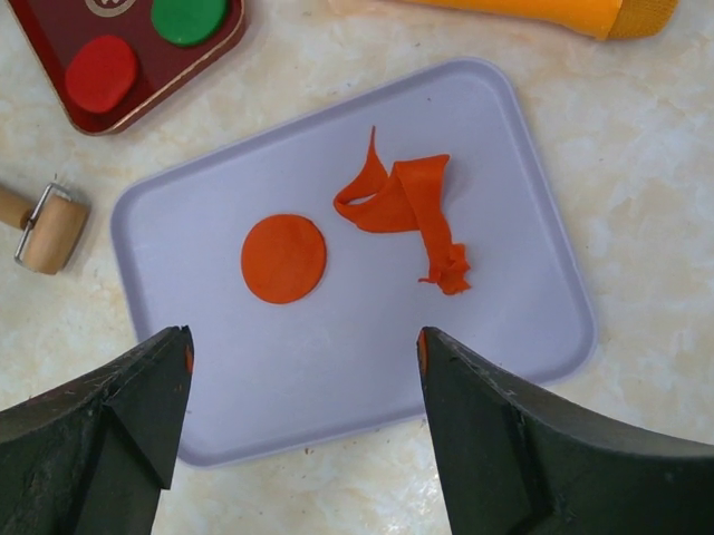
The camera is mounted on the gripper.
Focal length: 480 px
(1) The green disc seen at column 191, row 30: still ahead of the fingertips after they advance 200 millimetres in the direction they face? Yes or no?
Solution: Yes.
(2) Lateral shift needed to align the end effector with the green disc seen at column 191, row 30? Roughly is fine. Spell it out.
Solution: Ninety-one millimetres left.
